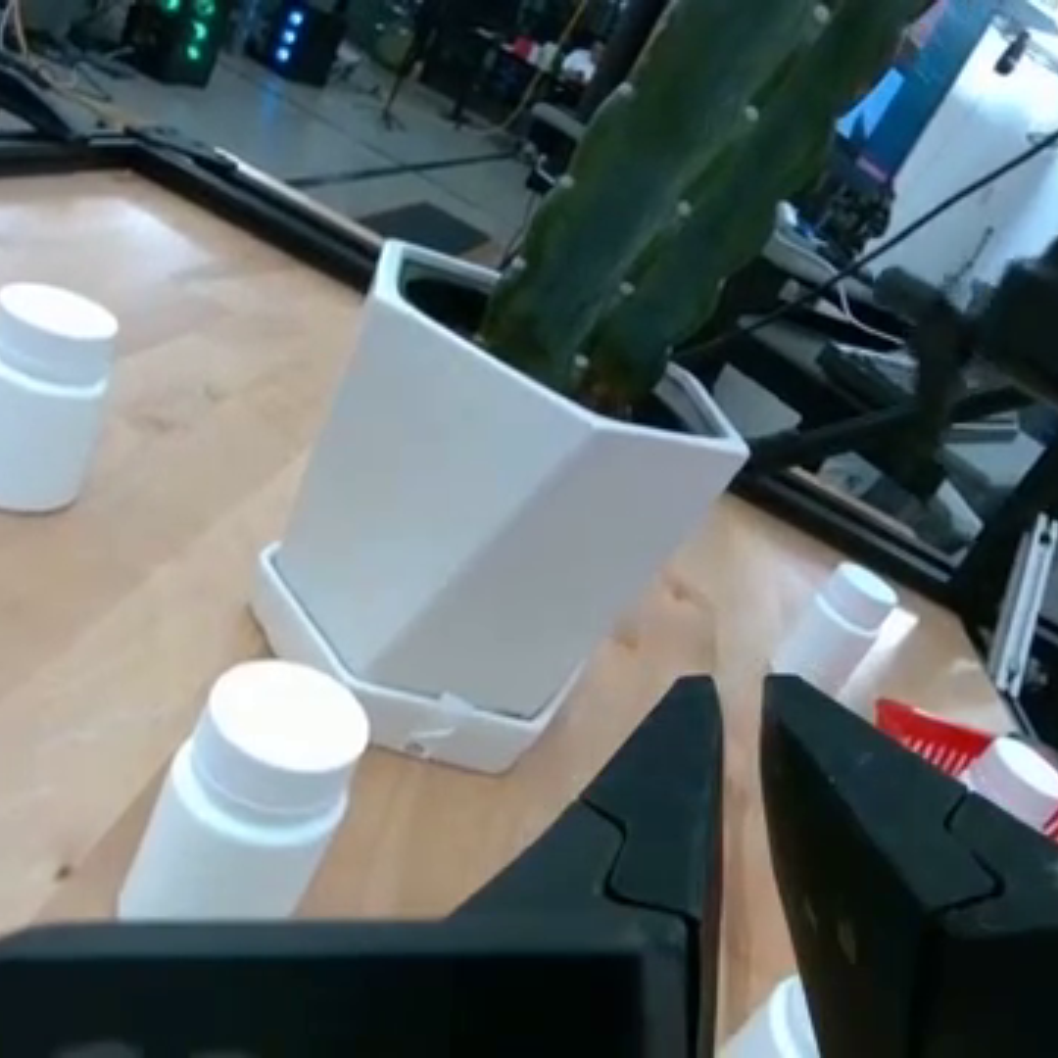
### If x runs from the photo's left edge rightward, is the green cactus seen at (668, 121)'s x minus the white-capped bottle seen at (257, 792)'s x negative?
no

### With y measured downward from the top of the image, whose center has the higher y number, the round cap seen at (280, 736) or the green cactus?
the round cap

### In the camera view, does sliding the green cactus toward the white-capped bottle seen at (257, 792) mean moving it left or right?
left

